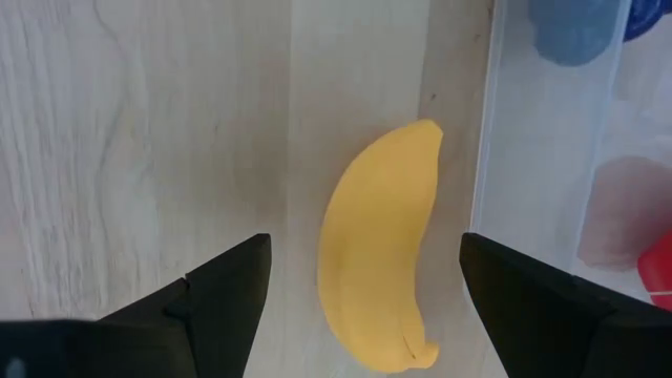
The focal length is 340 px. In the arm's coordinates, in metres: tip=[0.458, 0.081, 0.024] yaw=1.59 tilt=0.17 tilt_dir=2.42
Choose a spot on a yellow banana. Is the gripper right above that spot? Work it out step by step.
Yellow banana: at (379, 209)
Going straight down, the gripper lands at: (370, 251)
Error right in the picture ≈ 0.001 m
Error up in the picture ≈ 0.014 m
Picture right, in the arm's axes = (cos(yaw), sin(yaw)) = (cos(1.59), sin(1.59)) = (-0.019, 1.000)
Picture up, in the arm's axes = (-sin(yaw), cos(yaw)) = (-1.000, -0.019)
Move = error right × picture right + error up × picture up = 0.001 × (-0.019, 1.000) + 0.014 × (-1.000, -0.019) = (-0.014, 0.001) m
New position = tip + move = (0.458, 0.081) + (-0.014, 0.001) = (0.444, 0.082) m
Length of the move = √((-0.014)² + 0.001²) = 0.014 m
Lined up (within 0.02 m)? 0.014 < 0.02, so yes
